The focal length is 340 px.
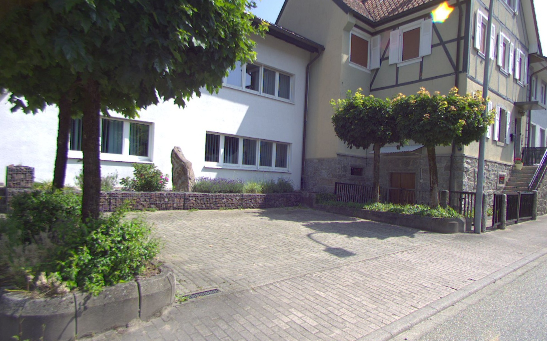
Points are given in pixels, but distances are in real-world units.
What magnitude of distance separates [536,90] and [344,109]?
522 inches

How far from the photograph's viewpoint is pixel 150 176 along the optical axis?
9.61 metres

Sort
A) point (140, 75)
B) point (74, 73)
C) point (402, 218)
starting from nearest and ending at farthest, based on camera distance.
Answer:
point (74, 73), point (140, 75), point (402, 218)

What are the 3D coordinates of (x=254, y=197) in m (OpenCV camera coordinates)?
(-0.66, 0.88, 11.47)

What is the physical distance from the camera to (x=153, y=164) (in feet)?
35.5

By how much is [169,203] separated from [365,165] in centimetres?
867

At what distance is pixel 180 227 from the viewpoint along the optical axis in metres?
7.42

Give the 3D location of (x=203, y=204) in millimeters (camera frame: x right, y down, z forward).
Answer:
(-2111, 976, 10250)

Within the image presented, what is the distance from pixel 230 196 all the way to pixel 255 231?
3.68 meters

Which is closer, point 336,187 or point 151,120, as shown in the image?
point 151,120

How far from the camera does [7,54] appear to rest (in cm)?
285

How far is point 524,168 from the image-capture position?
48.3 ft

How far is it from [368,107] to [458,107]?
2.59 m

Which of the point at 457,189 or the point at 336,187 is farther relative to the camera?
the point at 336,187

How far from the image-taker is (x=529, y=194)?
1177 cm

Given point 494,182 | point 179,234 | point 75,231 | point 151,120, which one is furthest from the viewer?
point 494,182

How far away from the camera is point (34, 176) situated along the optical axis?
29.0ft

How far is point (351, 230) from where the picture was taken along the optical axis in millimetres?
8093

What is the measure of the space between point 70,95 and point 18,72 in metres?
1.42

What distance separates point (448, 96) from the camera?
12.2m

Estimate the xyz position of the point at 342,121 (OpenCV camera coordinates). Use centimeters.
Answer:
(214, -143, 1051)

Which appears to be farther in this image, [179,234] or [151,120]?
[151,120]

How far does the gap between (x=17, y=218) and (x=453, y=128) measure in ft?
28.1
